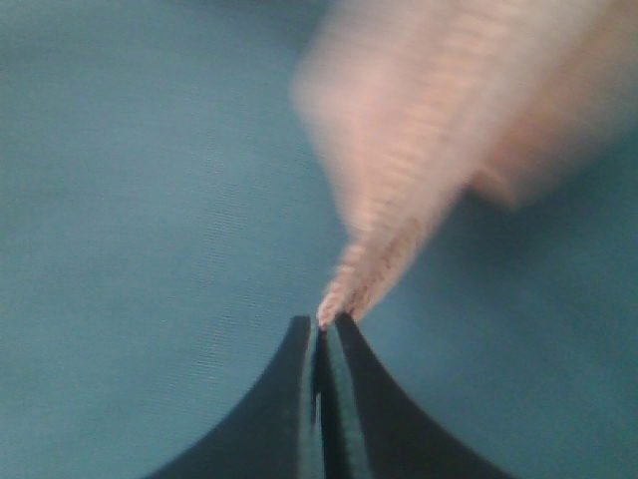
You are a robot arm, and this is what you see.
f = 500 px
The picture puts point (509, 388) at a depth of 28.0 cm.
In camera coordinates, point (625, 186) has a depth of 31.2 cm.
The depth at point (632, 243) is 30.4 cm.
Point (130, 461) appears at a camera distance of 25.7 cm.
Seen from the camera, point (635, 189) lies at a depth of 31.2 cm.
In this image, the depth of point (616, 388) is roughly 28.5 cm.
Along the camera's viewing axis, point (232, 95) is 30.6 cm out.
